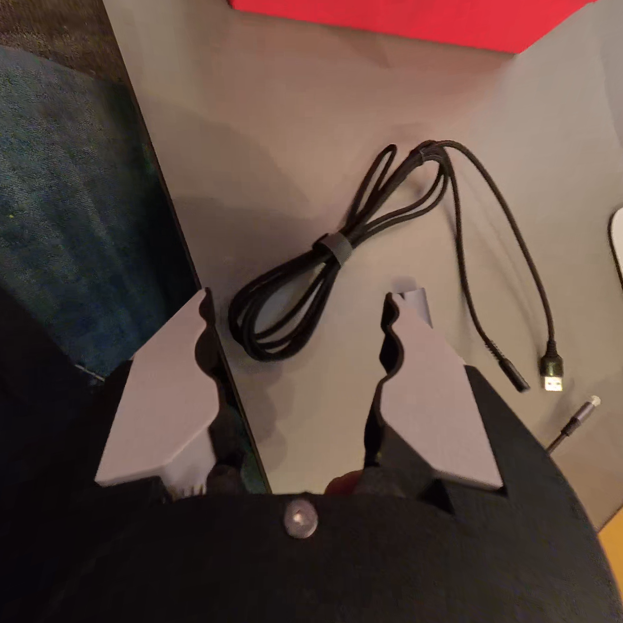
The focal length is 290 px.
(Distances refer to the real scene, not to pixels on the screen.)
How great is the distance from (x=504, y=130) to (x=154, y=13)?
10.96 inches

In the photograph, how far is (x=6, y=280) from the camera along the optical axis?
137 millimetres

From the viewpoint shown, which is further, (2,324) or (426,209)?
(426,209)

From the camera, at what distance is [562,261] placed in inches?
11.27

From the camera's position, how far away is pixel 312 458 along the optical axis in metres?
0.18

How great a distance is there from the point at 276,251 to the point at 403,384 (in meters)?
0.12

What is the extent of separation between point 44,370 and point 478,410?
0.18 m

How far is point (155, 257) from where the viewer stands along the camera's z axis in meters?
0.19

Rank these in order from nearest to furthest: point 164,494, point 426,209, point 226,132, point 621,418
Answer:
point 164,494
point 226,132
point 426,209
point 621,418

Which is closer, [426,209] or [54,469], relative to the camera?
[54,469]

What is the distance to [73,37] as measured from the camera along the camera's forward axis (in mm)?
751

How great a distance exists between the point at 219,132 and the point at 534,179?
280 millimetres

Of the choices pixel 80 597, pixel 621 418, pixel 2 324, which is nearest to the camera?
pixel 80 597

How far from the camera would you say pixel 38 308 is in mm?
143

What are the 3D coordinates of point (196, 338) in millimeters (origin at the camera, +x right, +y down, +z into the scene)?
(-39, 9, 95)

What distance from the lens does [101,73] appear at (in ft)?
2.54

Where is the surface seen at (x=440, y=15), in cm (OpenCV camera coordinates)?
(9.2, -21.1, 21.7)

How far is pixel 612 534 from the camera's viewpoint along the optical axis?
0.883ft

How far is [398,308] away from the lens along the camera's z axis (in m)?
0.12

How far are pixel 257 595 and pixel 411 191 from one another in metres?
0.24

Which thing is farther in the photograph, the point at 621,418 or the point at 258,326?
the point at 621,418

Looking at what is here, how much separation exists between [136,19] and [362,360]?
0.773 feet

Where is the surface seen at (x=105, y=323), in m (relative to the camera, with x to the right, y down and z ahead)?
(-0.122, 0.008, 0.166)
